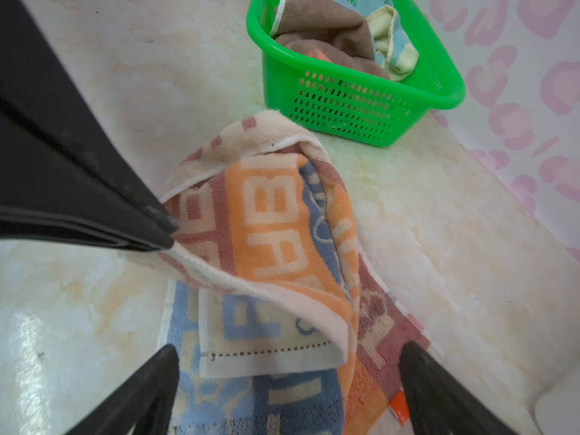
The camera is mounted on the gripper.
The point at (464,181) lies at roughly 0.365 metres from the camera.
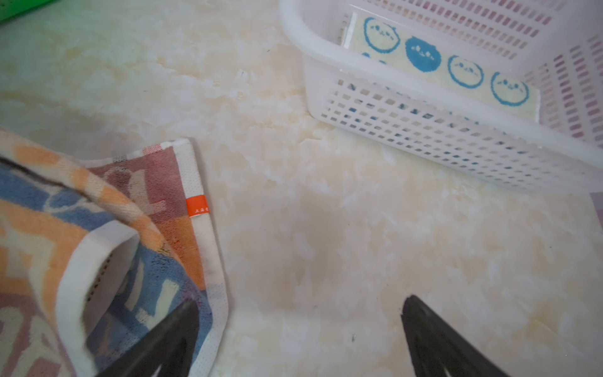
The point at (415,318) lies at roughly 0.084 metres from the camera.
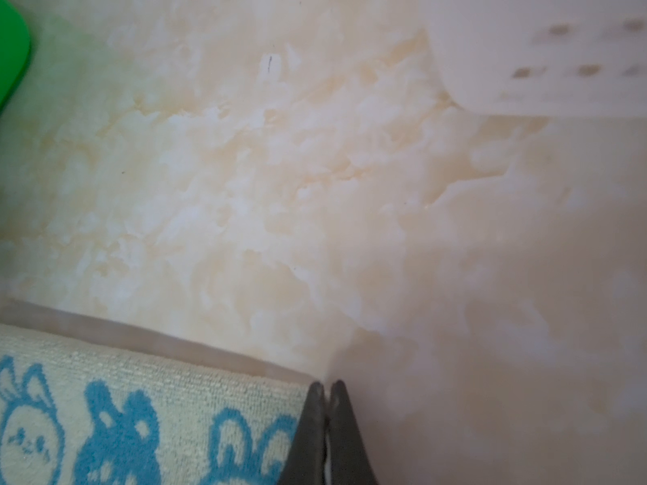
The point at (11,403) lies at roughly 0.135 metres from the camera.
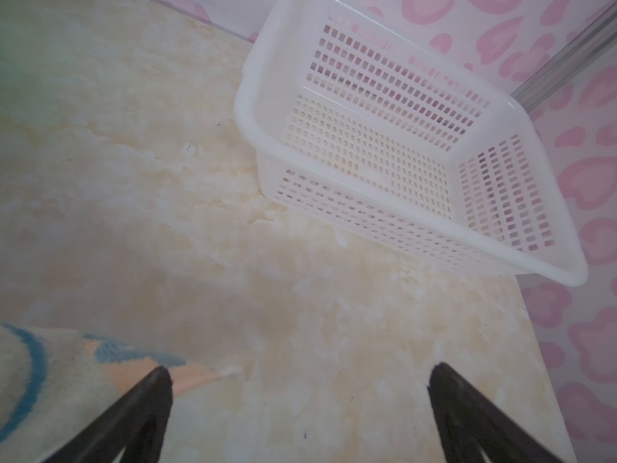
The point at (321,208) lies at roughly 0.251 metres from the camera.
